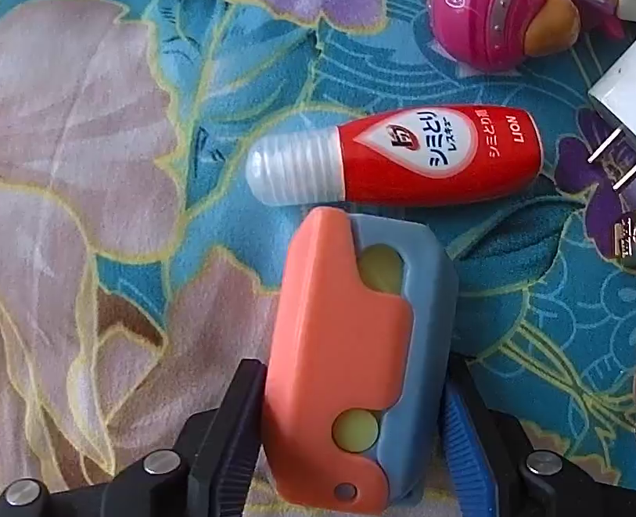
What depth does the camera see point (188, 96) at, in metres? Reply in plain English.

Roughly 0.132 m.

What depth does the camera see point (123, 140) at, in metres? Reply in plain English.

Roughly 0.131 m.

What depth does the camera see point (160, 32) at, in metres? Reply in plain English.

Roughly 0.135 m.

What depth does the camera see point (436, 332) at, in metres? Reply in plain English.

Roughly 0.104 m.

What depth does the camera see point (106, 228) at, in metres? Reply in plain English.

Roughly 0.127 m.

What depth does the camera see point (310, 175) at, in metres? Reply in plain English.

Roughly 0.115 m.

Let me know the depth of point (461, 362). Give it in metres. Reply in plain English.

Somewhere near 0.116 m.

